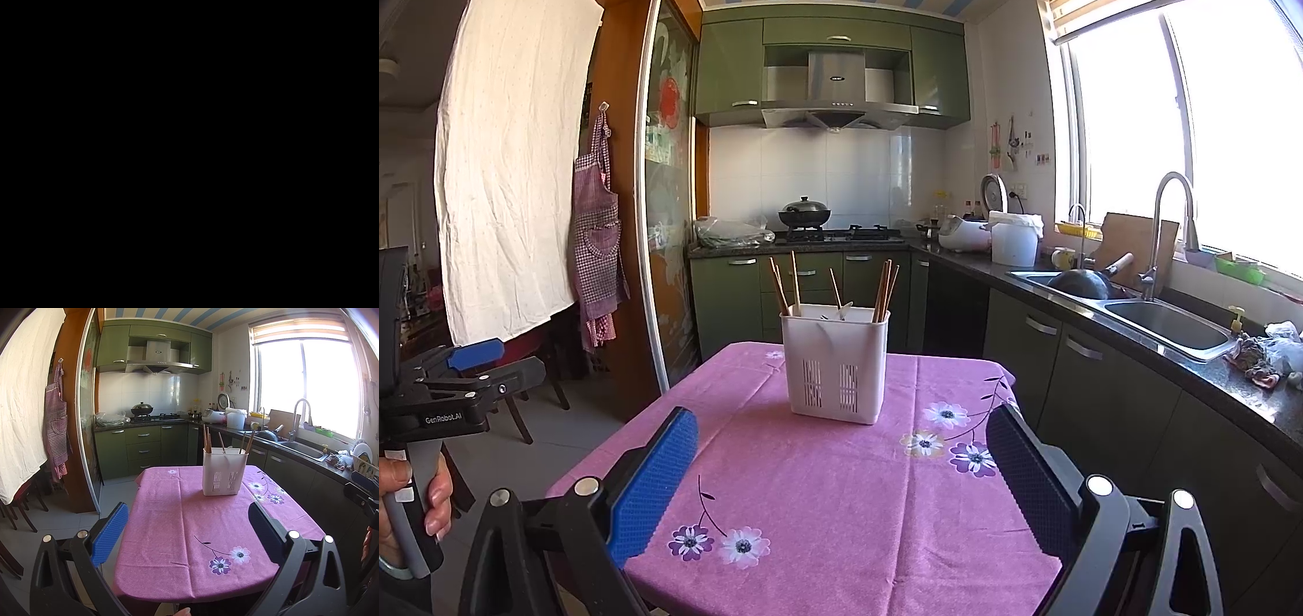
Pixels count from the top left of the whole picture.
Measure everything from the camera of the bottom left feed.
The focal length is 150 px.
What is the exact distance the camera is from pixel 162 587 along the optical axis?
200 mm

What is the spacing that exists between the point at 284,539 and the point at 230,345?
97.24 inches

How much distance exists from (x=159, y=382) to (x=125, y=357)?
0.788m

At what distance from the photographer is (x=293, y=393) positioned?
116.4cm

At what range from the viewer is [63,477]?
104.1 cm

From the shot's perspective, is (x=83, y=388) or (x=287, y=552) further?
(x=83, y=388)

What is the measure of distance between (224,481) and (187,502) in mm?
144

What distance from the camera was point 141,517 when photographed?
38.8cm

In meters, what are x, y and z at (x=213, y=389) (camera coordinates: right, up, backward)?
(0.412, 1.197, -2.118)

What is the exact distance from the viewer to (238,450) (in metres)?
0.499

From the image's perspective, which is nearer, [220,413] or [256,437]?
[256,437]

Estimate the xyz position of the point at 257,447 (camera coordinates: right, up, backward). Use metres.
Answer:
(0.534, 0.127, -1.039)

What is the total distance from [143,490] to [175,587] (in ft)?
1.222

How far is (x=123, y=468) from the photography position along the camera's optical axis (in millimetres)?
1851

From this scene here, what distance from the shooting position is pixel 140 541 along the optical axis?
308 millimetres

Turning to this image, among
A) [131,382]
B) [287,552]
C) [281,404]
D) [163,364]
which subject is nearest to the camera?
[287,552]

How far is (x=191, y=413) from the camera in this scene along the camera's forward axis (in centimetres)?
224.5
